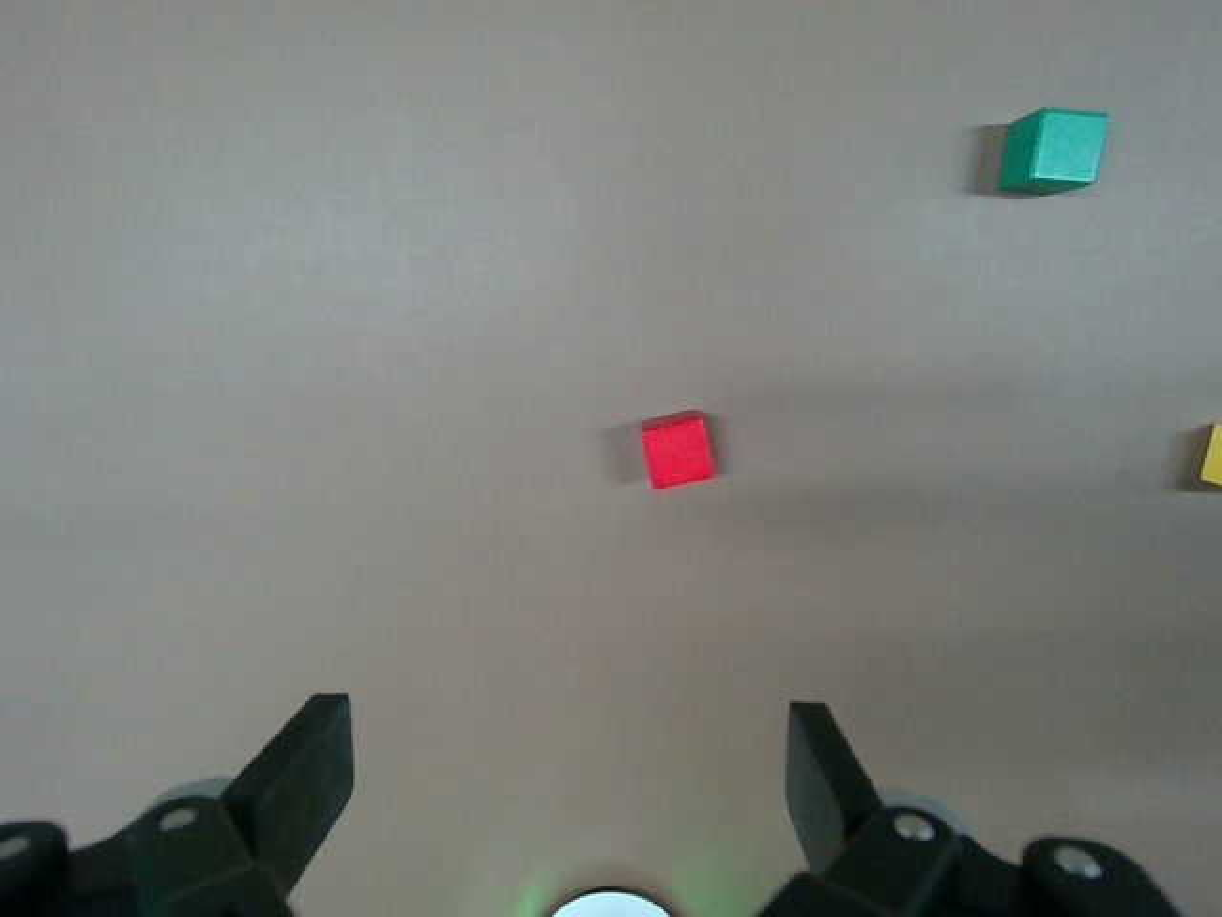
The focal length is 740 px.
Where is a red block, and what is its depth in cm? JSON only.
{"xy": [676, 438], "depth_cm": 58.1}
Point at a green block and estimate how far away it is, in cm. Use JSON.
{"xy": [1054, 144], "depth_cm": 53.0}
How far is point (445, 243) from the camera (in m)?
0.595
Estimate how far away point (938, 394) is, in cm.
61.9
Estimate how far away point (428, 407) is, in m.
0.624
